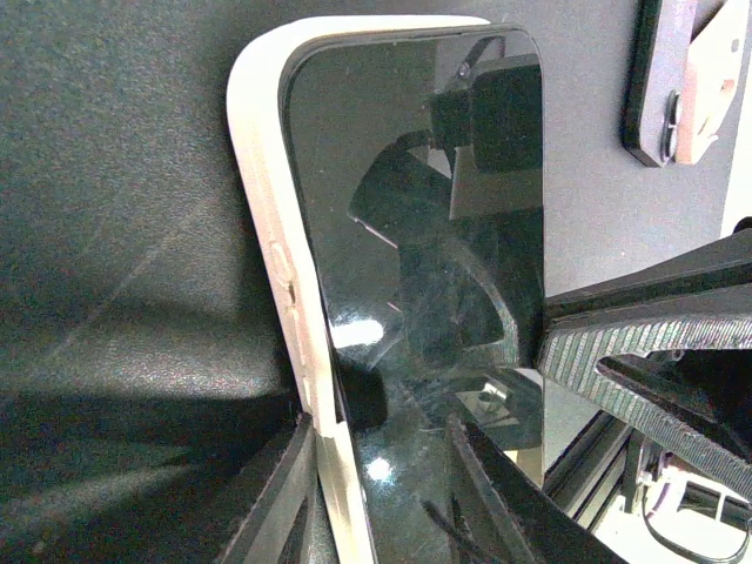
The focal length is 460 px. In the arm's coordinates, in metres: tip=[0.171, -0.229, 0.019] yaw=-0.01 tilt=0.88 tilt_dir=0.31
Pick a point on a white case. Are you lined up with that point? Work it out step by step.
White case: at (264, 176)
Where the gripper would land, going straight down: (378, 444)
Gap right in the picture ≈ -0.024 m
Gap up in the picture ≈ 0.053 m
Picture right, in the arm's axes = (cos(yaw), sin(yaw)) = (cos(-0.01), sin(-0.01)) = (1.000, -0.010)
Picture up, in the arm's axes = (-sin(yaw), cos(yaw)) = (0.010, 1.000)
Move = gap right × picture right + gap up × picture up = -0.024 × (1.000, -0.010) + 0.053 × (0.010, 1.000) = (-0.023, 0.053) m
New position = tip + move = (0.171, -0.229) + (-0.023, 0.053) = (0.148, -0.176) m
Length of the move = √((-0.023)² + 0.053²) = 0.058 m
Lined up (within 0.02 m)? 0.058 ≥ 0.02, so no
